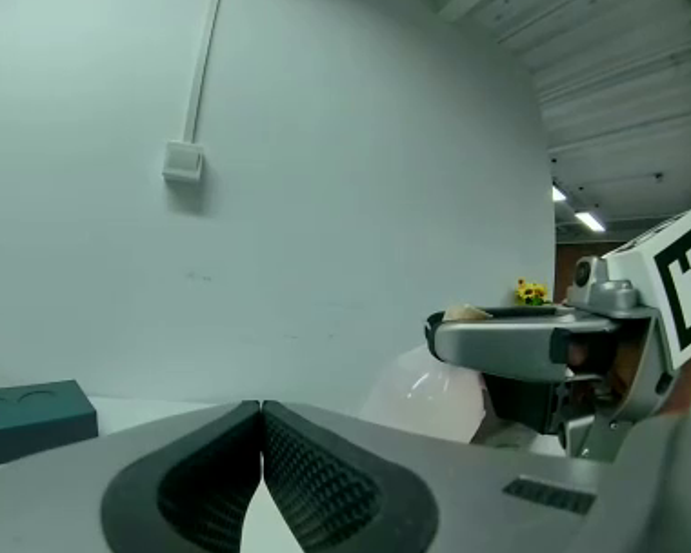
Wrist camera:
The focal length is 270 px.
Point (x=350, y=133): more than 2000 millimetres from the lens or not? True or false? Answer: False.
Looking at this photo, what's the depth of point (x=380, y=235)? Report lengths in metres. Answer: 0.856 metres.
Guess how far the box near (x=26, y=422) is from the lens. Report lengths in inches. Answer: 8.3 inches.
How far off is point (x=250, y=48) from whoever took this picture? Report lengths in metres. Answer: 0.611 metres.
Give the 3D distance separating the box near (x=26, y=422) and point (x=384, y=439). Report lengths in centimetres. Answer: 53.4 centimetres.
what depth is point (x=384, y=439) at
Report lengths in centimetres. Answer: 8.5 centimetres.
